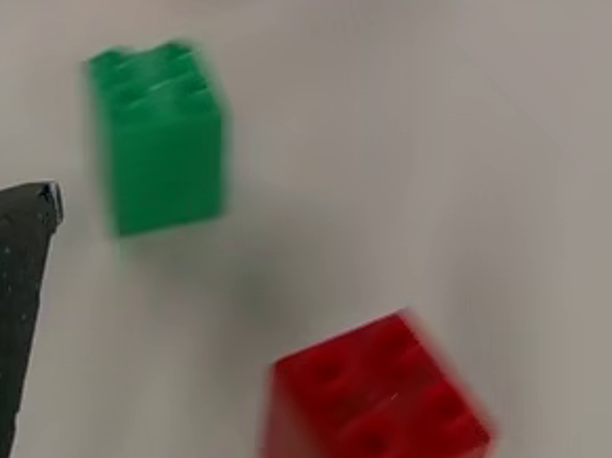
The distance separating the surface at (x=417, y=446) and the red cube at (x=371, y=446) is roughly 0.8 centimeters.
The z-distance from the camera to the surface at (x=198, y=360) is 19.8 centimeters.
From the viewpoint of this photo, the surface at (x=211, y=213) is 22.5 centimeters away.
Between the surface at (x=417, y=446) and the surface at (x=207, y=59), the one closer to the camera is the surface at (x=417, y=446).
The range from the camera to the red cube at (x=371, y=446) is 14.5 centimeters.
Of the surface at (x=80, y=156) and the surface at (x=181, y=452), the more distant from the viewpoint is the surface at (x=80, y=156).
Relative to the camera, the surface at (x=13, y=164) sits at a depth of 23.5 centimeters.
